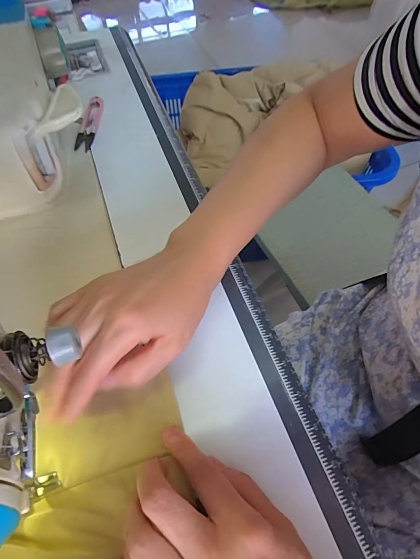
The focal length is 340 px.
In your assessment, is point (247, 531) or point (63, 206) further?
point (63, 206)

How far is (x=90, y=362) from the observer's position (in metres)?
0.21

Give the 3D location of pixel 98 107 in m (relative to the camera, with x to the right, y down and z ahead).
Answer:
(-0.149, -0.230, 0.458)

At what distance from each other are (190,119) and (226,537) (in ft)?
2.83

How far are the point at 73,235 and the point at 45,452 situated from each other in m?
0.20

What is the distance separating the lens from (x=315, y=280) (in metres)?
0.64

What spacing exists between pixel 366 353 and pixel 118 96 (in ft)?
1.54

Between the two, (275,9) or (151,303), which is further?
(275,9)

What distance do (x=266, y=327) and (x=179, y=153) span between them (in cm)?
24.5

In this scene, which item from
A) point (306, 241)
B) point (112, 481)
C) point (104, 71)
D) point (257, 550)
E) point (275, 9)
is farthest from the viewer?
point (275, 9)

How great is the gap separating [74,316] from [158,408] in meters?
0.09

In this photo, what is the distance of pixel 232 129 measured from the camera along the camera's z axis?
0.87 metres

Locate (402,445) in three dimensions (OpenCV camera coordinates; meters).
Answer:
(0.190, 0.164, 0.339)

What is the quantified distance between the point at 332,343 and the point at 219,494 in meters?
0.27

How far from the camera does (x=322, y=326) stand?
448 millimetres

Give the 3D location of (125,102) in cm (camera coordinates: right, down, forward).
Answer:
(-11.7, -24.4, 47.3)

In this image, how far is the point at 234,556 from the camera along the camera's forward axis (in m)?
0.17

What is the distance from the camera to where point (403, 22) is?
24.7cm

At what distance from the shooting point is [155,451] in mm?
240

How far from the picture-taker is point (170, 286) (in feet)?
0.75

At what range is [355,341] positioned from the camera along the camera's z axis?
426mm

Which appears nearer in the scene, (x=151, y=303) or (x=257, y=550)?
(x=257, y=550)

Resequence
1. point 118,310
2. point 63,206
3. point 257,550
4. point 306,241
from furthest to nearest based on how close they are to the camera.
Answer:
point 306,241 > point 63,206 > point 118,310 > point 257,550
